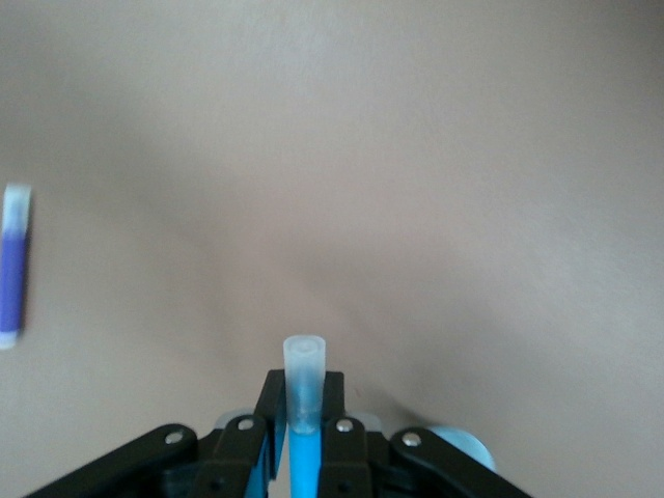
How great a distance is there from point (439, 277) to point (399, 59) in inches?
6.31

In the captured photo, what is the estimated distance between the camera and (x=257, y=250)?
0.313 m

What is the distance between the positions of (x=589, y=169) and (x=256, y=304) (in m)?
0.268

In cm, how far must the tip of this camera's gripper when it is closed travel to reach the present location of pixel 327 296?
15.6

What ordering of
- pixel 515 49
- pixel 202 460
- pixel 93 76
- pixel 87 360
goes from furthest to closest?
pixel 87 360 > pixel 93 76 > pixel 515 49 > pixel 202 460

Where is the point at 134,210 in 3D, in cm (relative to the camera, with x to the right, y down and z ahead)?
(-15.7, -3.2, 31.3)

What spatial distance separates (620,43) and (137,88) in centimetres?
33.7

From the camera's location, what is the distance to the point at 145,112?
0.970 ft

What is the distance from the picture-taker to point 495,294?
309 millimetres

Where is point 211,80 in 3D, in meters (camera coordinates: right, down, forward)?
(-0.089, -0.123, 0.288)

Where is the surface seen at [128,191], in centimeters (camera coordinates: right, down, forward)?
(-16.0, -4.6, 31.0)

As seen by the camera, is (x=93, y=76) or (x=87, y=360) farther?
(x=87, y=360)

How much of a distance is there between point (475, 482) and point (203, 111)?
0.933 feet

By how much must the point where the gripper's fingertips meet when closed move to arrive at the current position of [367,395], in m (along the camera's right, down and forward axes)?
(0.039, 0.062, 0.171)

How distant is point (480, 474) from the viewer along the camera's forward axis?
96 millimetres

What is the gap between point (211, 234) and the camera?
1.027 ft

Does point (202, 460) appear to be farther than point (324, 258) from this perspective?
No

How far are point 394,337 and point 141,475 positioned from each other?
24.5 cm

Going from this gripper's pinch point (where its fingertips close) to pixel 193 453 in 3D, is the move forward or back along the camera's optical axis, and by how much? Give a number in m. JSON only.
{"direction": "back", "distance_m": 0.054}

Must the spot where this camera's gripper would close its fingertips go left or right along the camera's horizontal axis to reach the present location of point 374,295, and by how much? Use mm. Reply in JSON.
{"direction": "right", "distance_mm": 42}

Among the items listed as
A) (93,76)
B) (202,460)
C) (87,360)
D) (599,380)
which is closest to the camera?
(202,460)

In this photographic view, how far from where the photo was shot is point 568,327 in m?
0.311

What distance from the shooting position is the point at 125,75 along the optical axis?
0.291 meters

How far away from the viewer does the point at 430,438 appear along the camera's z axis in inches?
4.33

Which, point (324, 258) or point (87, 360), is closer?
point (324, 258)

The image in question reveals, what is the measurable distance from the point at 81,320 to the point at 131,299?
0.051 meters

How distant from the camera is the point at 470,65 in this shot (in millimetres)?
274
